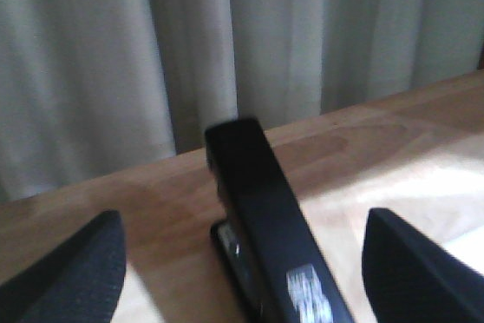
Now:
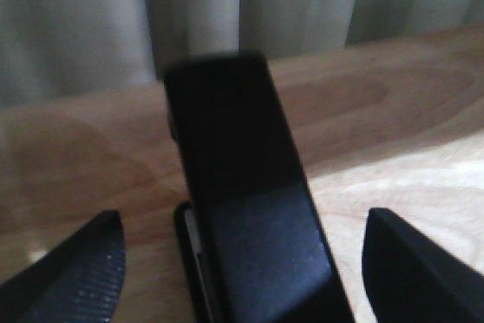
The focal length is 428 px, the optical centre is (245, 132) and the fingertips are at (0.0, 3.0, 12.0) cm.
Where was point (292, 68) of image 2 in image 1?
[279, 134]
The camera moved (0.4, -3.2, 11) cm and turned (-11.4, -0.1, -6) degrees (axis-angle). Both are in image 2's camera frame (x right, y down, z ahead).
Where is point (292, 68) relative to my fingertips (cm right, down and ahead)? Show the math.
Same point in image 1: (279, 134)
Lens distortion: small
Corrected for the turn = (279, 134) rotated by (11.4, 0.1, 6) degrees = (285, 52)
Parallax in y = 52 - 68 = -16 px
Pixels from centre = 52 - 132 = -80 px
Depth = (focal length * move down - pixels from centre * move ahead) / parallax = (428 * (-3.2) - (-80) * 11) / (-16) = (-1369.6 - (-880)) / (-16) = -489.6 / (-16) = 30.6 cm
Right of the camera = (x - centre x) * depth / focal length = (292 - 245) * 30.6 / 428 = 3.4 cm
Down from the camera = (y - centre y) * depth / focal length = (68 - 132) * 30.6 / 428 = -4.6 cm
Offset = (right, down, depth) - fingertips = (3.4, -4.6, 30.6) - (0.0, 3.0, 12.0) = (3.4, -7.6, 18.6) cm
If I closed now, would that point be between the fingertips? no
